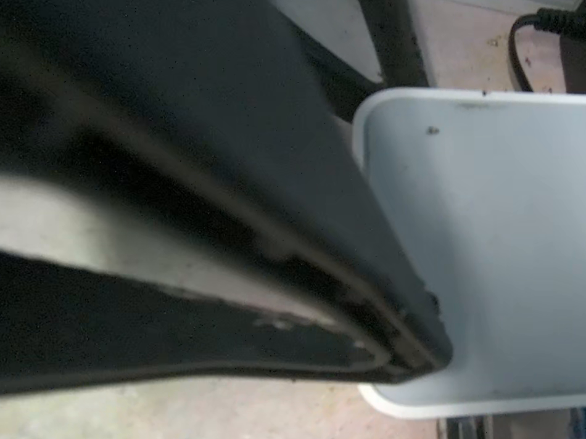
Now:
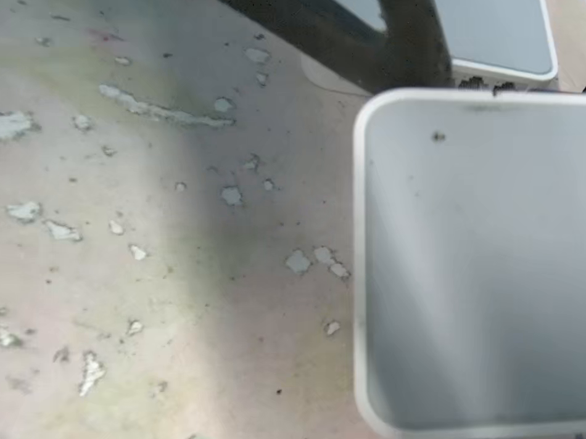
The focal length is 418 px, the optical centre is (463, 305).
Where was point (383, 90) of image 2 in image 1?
moved
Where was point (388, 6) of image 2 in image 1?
moved
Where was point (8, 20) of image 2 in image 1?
out of view
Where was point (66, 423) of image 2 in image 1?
out of view
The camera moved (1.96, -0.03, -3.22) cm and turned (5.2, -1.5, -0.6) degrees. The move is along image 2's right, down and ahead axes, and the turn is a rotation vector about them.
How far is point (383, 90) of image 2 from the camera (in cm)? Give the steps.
Same point in image 1: it moved, so can't triangulate
Estimated depth ≈ 9.2 cm
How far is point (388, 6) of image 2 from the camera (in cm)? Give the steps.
Same point in image 1: it moved, so can't triangulate
Estimated depth ≈ 8.0 cm
